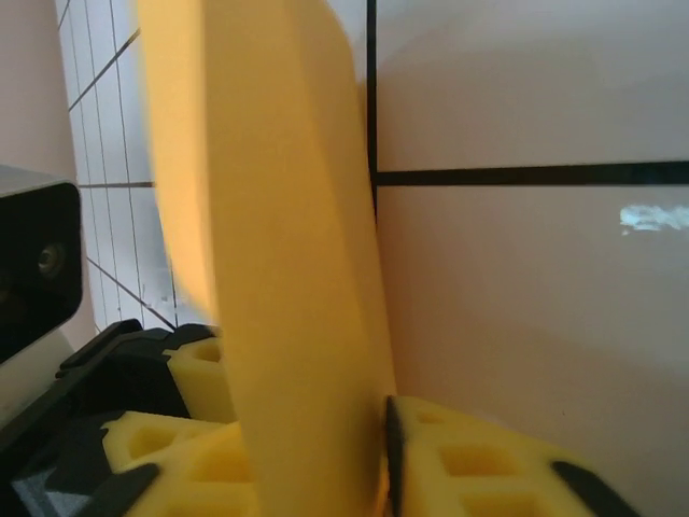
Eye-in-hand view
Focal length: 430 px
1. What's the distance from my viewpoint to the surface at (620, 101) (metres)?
About 0.071 m.
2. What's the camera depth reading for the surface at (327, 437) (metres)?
Around 0.072 m.
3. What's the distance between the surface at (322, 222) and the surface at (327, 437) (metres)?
It comes to 0.036 m.
